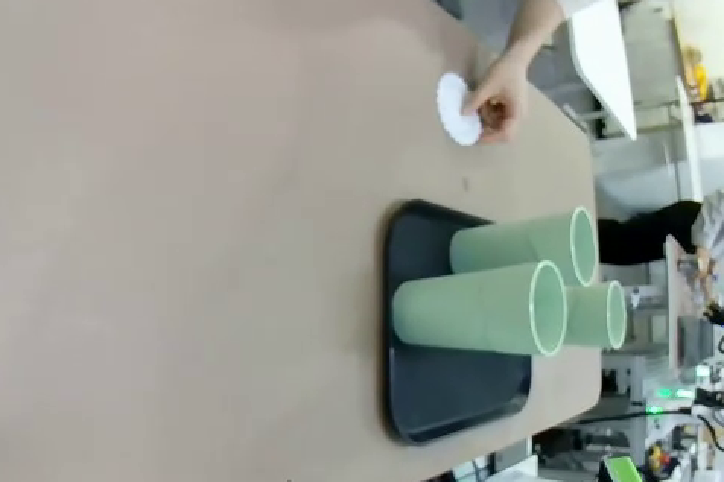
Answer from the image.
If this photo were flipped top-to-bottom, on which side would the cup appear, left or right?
right

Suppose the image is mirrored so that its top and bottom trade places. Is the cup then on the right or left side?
right

